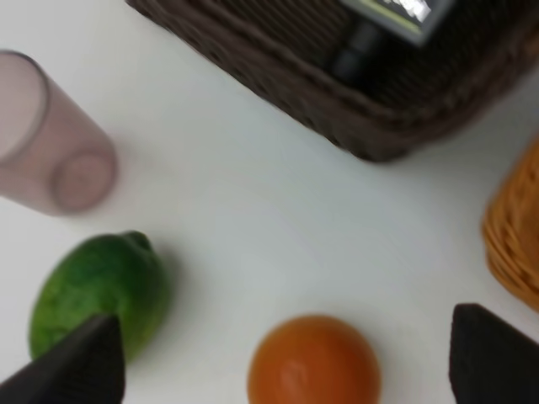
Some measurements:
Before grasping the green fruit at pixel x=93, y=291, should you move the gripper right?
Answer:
No
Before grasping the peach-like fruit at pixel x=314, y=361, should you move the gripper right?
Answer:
Yes
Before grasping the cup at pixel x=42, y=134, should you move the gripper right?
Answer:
No
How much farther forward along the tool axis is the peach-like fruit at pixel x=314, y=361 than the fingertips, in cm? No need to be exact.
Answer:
10 cm
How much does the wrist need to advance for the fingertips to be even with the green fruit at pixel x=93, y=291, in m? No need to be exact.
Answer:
0.12 m
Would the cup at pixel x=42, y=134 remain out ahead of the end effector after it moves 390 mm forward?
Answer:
No
